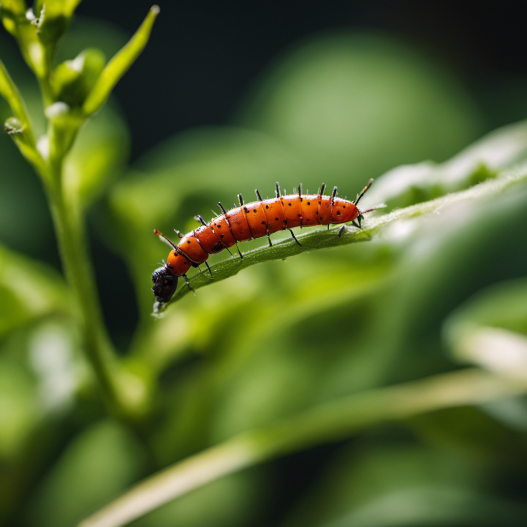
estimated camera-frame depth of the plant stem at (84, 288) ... 119 millimeters
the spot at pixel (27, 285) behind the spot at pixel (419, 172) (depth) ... 23 millimeters
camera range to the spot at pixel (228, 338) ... 142 millimeters
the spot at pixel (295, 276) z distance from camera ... 136 millimeters
